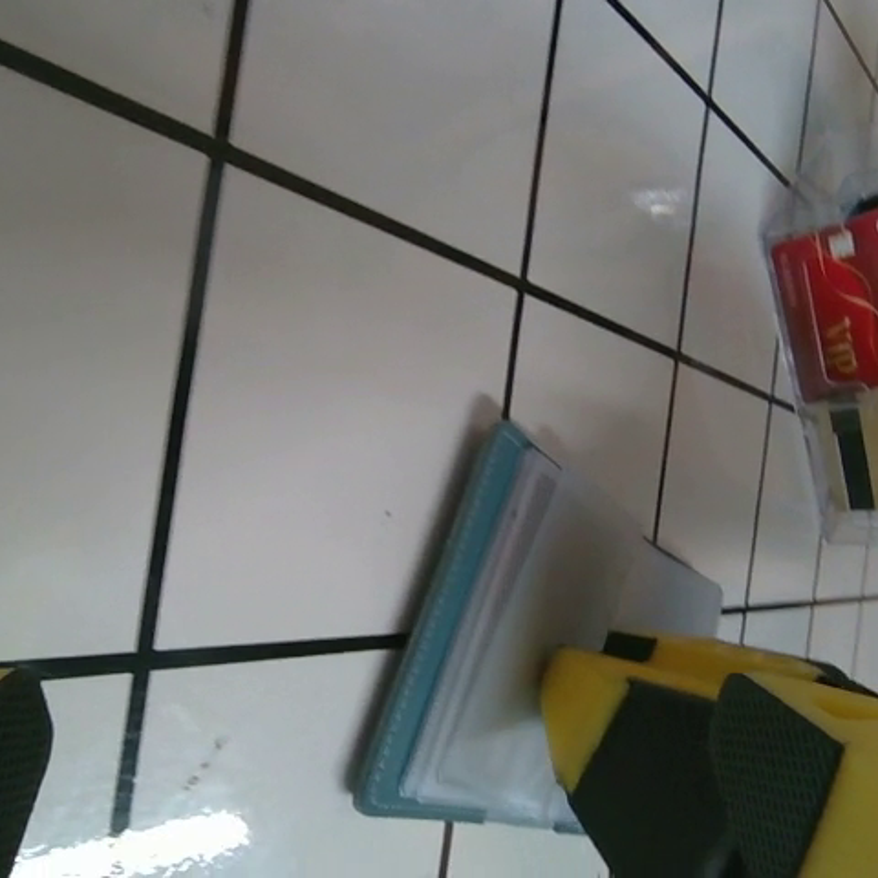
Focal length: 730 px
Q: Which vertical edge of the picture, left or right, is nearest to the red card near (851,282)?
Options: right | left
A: right
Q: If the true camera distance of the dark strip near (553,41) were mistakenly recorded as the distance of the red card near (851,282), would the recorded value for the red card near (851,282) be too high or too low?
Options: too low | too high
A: too low
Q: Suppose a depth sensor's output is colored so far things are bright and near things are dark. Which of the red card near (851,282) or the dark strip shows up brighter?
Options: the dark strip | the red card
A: the red card
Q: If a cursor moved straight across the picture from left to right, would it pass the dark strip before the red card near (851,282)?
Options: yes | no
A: yes
